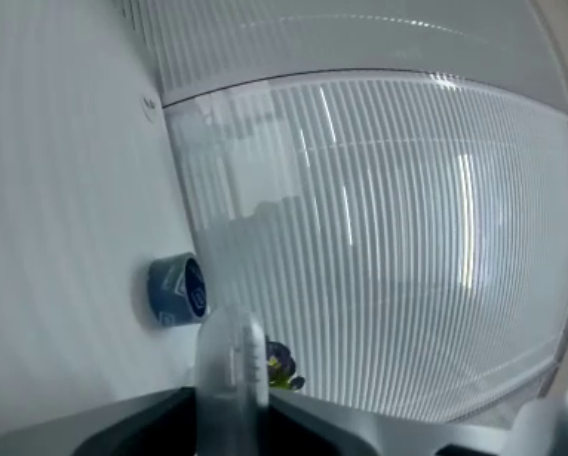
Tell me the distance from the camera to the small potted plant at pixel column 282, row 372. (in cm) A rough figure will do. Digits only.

27

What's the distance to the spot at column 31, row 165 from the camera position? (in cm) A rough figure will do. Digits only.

10

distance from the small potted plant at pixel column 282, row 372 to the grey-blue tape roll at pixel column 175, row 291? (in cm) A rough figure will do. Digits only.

19

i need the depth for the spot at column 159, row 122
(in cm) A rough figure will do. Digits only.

40

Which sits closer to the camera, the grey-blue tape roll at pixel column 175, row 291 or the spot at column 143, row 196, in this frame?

grey-blue tape roll at pixel column 175, row 291

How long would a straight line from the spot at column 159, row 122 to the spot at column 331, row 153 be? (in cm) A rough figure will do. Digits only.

35

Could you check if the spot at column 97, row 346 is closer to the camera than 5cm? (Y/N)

N

